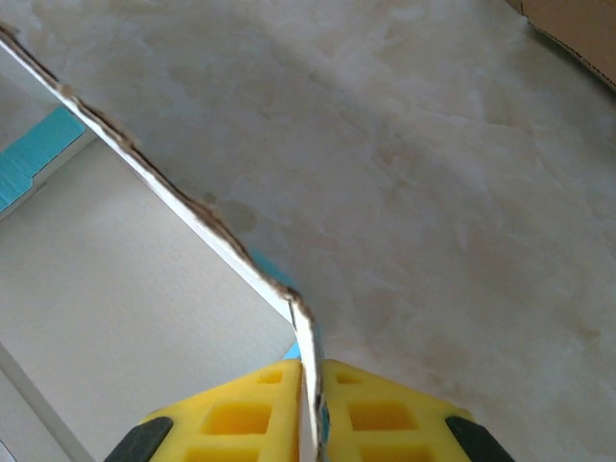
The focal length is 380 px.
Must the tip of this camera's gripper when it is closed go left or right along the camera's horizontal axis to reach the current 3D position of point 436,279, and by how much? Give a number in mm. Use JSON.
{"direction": "right", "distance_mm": 74}

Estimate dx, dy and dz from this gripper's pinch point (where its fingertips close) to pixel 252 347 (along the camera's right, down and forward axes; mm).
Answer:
(-32, 28, 118)

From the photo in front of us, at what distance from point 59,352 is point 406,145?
0.24 meters

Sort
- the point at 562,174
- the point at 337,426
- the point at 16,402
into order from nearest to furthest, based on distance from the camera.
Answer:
the point at 337,426 < the point at 16,402 < the point at 562,174

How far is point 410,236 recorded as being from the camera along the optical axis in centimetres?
22.9

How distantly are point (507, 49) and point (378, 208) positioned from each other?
0.16 m

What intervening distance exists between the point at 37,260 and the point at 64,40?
0.556 ft

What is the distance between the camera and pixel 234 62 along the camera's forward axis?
0.888 feet

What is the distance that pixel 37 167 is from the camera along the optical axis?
215 millimetres

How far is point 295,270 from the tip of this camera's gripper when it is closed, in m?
0.13

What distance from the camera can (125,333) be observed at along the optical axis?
21.4cm

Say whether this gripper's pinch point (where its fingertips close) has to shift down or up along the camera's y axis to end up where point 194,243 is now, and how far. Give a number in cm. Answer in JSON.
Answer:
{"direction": "up", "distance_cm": 3.0}

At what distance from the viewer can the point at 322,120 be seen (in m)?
0.26

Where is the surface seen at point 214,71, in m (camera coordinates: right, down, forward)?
(-0.067, -0.117, 0.269)

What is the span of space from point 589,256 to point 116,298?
28.1 centimetres

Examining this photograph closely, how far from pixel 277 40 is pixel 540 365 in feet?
0.89

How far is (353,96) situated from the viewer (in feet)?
0.85

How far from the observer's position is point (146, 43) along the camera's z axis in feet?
0.91

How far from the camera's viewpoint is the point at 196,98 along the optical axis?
26.2 cm

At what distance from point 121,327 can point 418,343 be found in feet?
0.55

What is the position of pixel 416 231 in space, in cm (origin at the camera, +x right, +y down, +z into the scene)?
(6.6, -0.2, 23.0)

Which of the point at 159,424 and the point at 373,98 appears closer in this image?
the point at 159,424

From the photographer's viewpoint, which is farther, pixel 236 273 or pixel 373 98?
pixel 373 98

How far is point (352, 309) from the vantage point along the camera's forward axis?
0.711 ft

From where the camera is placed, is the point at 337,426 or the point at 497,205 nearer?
the point at 337,426

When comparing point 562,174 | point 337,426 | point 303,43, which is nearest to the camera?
point 337,426

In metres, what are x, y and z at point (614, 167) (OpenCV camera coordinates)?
(0.197, -0.043, 0.240)
